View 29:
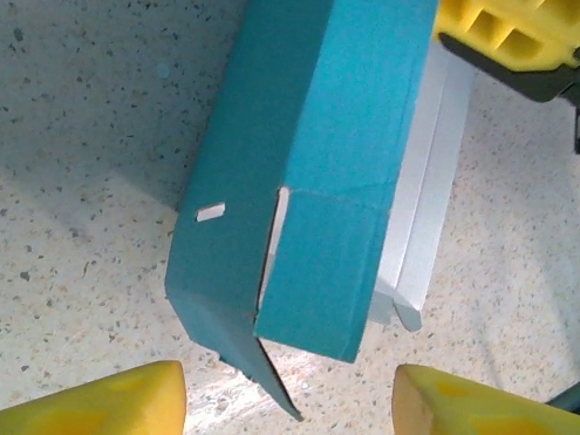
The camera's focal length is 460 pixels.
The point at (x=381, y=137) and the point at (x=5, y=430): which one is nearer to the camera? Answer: Going with the point at (x=5, y=430).
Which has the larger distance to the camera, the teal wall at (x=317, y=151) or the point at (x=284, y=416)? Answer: I'd go with the point at (x=284, y=416).
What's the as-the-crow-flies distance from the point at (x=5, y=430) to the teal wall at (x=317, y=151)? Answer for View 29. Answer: They're about 80 mm apart.
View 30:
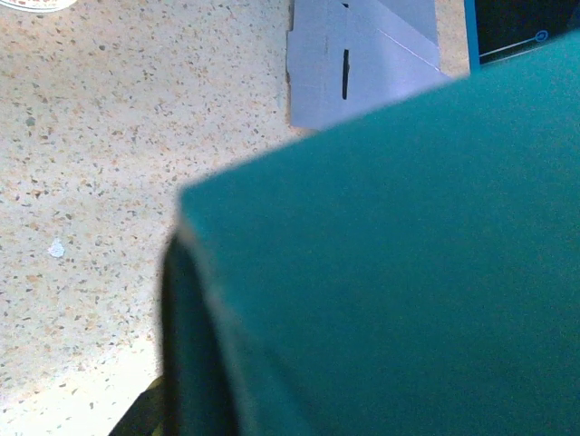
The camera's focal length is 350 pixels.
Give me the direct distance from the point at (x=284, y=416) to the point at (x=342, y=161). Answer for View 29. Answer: Somewhere around 200 mm.
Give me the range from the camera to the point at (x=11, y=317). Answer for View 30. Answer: 183 mm, roughly.
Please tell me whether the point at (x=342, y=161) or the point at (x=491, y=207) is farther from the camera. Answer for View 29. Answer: I'd go with the point at (x=491, y=207).
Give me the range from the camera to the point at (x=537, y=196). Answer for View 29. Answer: Maybe 395 mm.
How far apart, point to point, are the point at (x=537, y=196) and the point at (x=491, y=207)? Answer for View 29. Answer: Estimated: 64 mm.
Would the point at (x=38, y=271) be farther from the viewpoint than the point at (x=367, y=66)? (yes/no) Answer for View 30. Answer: No.
